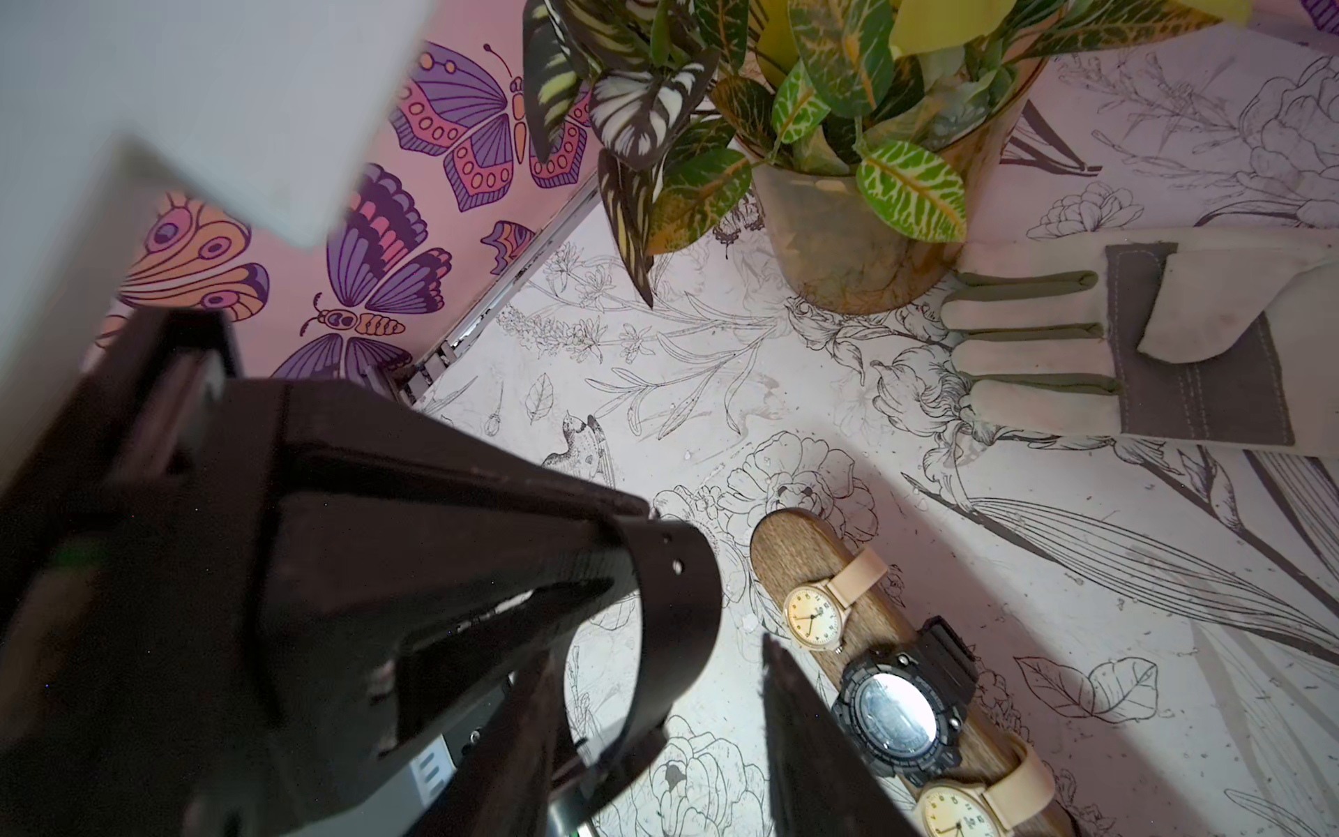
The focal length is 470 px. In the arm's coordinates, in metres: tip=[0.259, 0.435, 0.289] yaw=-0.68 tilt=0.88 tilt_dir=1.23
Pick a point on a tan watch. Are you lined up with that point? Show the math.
Tan watch: at (815, 613)
Where the gripper would land if lowered straight down: (660, 678)
Offset right in the image ≈ 0.016 m
Offset up in the image ≈ 0.008 m
Image right, in the arm's axes = (cos(yaw), sin(yaw)) = (cos(-0.68), sin(-0.68)) = (0.778, -0.629)
Image up, in the arm's axes = (-sin(yaw), cos(yaw)) = (0.629, 0.778)
Move = offset right * image right + offset up * image up = 0.016 * (0.778, -0.629) + 0.008 * (0.629, 0.778) = (0.017, -0.004) m
Target = tip + move = (0.259, 0.435) + (0.017, -0.004) = (0.276, 0.431) m
Length of the move = sqrt(0.017^2 + (-0.004)^2) = 0.017 m
Lined up (within 0.02 m)? 0.017 < 0.02, so yes
